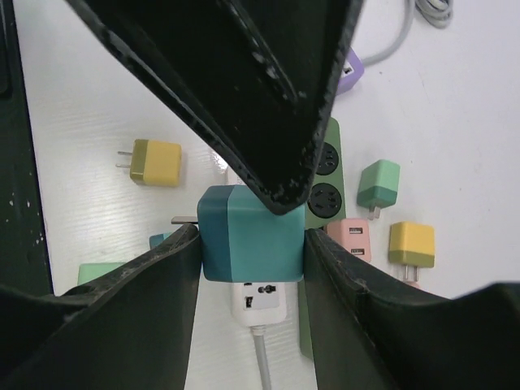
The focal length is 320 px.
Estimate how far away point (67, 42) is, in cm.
34.3
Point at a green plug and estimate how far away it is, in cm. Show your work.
Location: (379, 178)
Edges: (373, 219), (383, 160)
Size in pixels = √((383 - 373)² + (219 - 160)²) = 60 px
Real size ≈ 6.4 cm
Depth = focal length × real size / size in pixels = 320 × 6.4 / 60 = 34.1 cm
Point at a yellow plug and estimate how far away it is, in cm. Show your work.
Location: (154, 166)
Edges: (146, 185), (151, 139)
Size in pixels = √((151 - 146)² + (185 - 139)²) = 46 px
Real size ≈ 4.4 cm
Depth = focal length × real size / size in pixels = 320 × 4.4 / 46 = 30.6 cm
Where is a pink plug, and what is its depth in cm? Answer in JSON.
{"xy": [349, 231], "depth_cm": 27.3}
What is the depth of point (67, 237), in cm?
30.3
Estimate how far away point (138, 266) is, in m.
0.091
